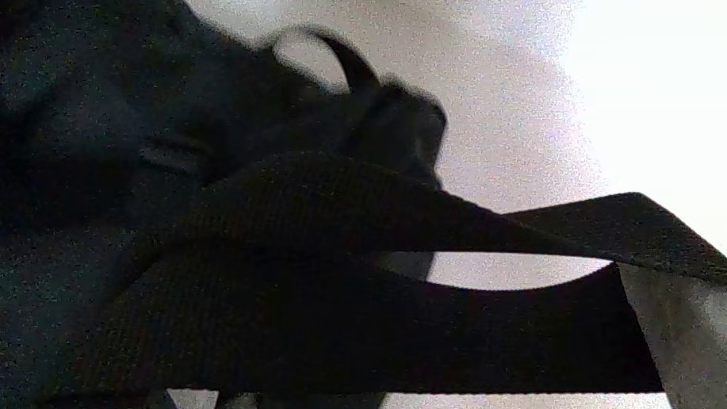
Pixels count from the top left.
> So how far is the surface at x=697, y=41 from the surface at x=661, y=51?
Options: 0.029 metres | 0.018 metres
0.029 metres
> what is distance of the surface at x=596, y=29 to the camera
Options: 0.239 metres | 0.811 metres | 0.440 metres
0.440 metres
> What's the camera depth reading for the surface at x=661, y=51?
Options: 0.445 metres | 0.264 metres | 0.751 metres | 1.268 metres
0.445 metres
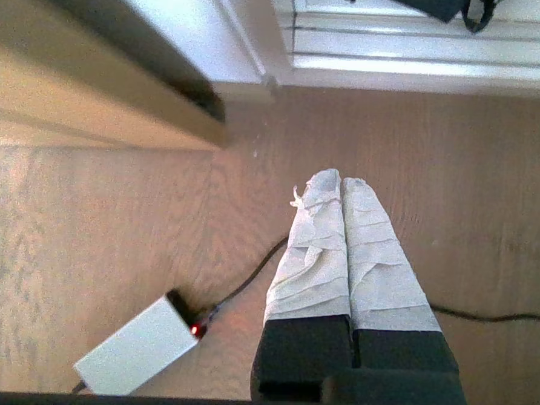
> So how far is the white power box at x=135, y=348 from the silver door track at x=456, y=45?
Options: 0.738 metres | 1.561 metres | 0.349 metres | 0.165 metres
0.738 metres
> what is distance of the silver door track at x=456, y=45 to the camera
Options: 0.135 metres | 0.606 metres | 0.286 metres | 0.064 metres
0.606 metres
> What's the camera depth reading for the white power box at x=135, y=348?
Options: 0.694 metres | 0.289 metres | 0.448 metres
0.694 metres
